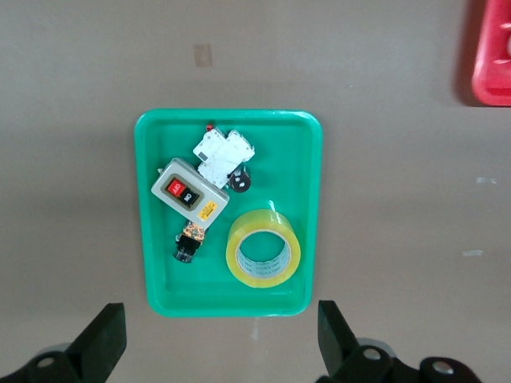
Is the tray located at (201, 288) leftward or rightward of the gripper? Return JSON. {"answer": "left"}
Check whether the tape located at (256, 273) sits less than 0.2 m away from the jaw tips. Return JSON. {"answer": false}
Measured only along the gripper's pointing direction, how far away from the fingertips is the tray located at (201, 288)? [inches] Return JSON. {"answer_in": 14.7}
